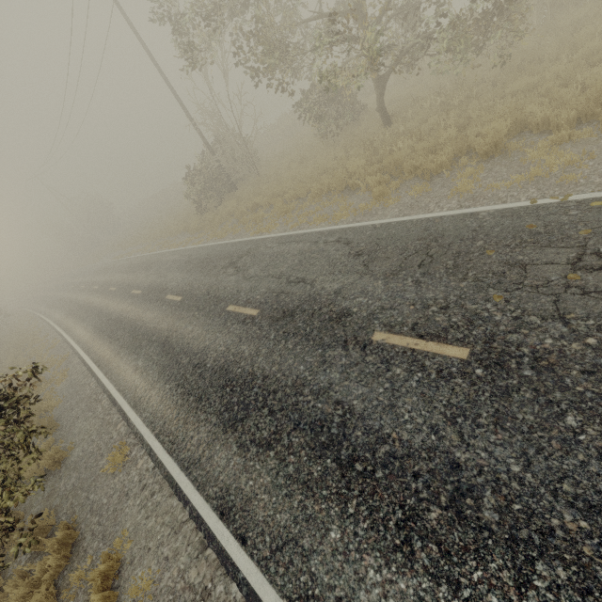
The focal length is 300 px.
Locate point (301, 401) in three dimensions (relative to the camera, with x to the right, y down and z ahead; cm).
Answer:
(1, 167, 502)

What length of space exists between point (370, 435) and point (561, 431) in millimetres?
2022

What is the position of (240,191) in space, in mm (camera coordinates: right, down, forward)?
(-3867, -6985, 19188)

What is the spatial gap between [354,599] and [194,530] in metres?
2.77

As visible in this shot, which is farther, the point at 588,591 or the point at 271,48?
the point at 271,48

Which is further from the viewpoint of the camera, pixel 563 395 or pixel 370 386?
pixel 370 386

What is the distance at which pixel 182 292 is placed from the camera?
11.8 m

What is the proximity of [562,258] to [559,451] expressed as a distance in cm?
288

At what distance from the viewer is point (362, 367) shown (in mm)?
4840

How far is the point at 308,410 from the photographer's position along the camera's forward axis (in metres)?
4.81

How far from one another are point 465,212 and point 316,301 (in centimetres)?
371

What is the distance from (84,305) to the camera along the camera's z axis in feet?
66.2

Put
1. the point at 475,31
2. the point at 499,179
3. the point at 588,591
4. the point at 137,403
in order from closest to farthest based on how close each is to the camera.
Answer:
the point at 588,591
the point at 499,179
the point at 137,403
the point at 475,31

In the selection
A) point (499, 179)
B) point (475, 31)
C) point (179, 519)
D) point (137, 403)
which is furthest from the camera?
point (475, 31)

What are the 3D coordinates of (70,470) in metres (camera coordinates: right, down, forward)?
(-5.86, 4.31, 7.64)

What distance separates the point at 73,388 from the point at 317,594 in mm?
12077

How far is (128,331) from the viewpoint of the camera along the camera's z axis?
12.0 meters

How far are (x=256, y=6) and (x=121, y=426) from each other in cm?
1585

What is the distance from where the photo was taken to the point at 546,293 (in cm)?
413

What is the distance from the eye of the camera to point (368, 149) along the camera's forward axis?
1173cm

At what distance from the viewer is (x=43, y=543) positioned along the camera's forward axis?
5.96 metres

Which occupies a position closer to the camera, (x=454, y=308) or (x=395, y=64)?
(x=454, y=308)
